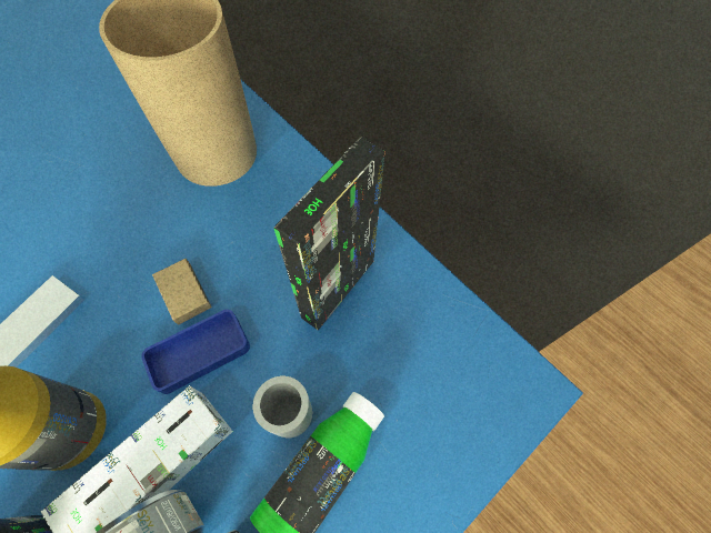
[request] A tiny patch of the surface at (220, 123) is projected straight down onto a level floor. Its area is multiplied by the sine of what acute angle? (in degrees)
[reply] 1
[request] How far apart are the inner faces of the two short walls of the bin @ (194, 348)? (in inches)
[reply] 3.0
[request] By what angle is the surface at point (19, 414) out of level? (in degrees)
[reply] 55
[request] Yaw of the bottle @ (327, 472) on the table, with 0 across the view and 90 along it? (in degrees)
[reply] 53
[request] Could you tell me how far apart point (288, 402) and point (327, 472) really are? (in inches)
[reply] 2.9
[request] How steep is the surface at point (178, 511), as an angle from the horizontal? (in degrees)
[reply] 70
